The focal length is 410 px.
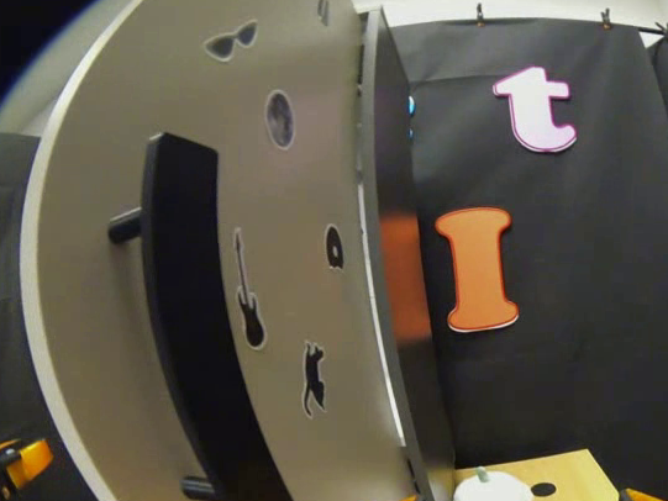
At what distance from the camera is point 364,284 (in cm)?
44.6

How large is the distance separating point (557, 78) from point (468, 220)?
53.3cm

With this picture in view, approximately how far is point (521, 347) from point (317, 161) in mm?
754

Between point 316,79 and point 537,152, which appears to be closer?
point 316,79

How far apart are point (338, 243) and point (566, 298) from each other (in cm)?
70.4

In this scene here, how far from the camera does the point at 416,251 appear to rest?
707 millimetres

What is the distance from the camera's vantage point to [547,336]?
2.692 feet

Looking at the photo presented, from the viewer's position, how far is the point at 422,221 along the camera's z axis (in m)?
0.933

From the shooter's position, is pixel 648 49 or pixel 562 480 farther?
pixel 648 49

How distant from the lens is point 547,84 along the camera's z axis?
884mm

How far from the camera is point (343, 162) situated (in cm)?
42.3

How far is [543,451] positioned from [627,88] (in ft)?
3.897

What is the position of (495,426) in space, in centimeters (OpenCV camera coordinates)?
(37.8, 50.1, 84.1)

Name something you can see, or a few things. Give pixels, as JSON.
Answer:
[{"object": "door", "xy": [230, 238]}, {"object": "black handle", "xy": [200, 360]}]

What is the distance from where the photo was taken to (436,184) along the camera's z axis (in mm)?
931

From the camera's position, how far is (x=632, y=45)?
0.819 meters

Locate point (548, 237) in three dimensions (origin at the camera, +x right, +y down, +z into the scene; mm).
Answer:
(500, -47, 843)

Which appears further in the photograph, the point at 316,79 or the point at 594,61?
the point at 594,61
